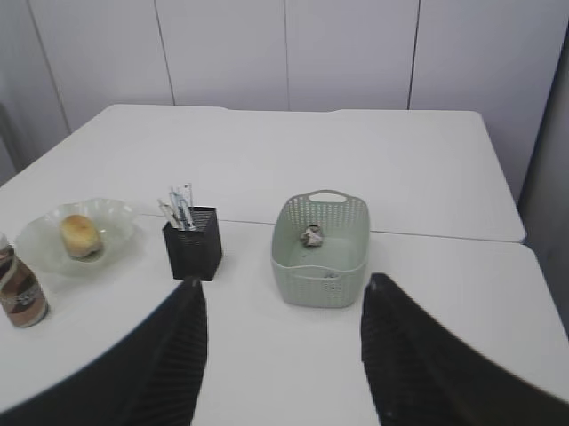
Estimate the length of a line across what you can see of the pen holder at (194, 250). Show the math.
True size: about 9.3 cm
Edges: (167, 249), (220, 241)
Size in pixels = sqrt((220 - 167)^2 + (249 - 241)^2) = 54 px
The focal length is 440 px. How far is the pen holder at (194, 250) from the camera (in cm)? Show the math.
Distance from the camera = focal length * true size / size in pixels = 440 * 9.3 / 54 = 75.8 cm
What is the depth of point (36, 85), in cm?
165.4
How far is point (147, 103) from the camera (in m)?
1.556
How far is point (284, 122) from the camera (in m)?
1.311
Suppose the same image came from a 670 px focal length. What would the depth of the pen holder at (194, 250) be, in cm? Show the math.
Distance from the camera = focal length * true size / size in pixels = 670 * 9.3 / 54 = 115.4 cm
